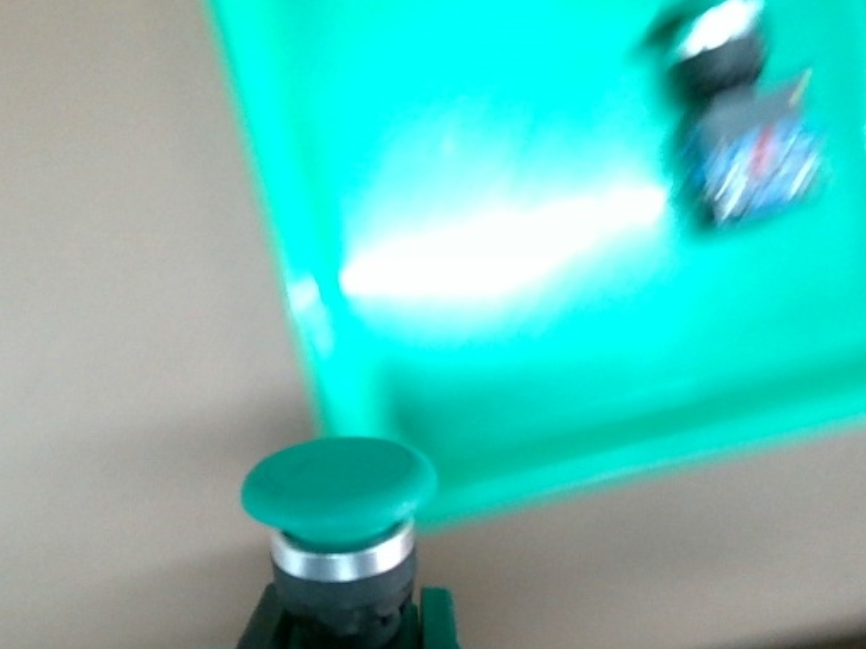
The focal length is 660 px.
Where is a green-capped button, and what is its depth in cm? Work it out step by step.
Pixel: (341, 491)
Endpoints: (242, 494), (432, 494)
Apparent size = 432 - 242 = 190 px
Actual size ~ 3.9 cm
Depth = focal length * actual size / apparent size = 660 * 3.9 / 190 = 13.5 cm
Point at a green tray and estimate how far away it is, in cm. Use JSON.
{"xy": [515, 304], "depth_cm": 25.8}
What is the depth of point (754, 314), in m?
0.25
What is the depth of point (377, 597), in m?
0.13
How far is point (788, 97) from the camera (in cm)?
22.3
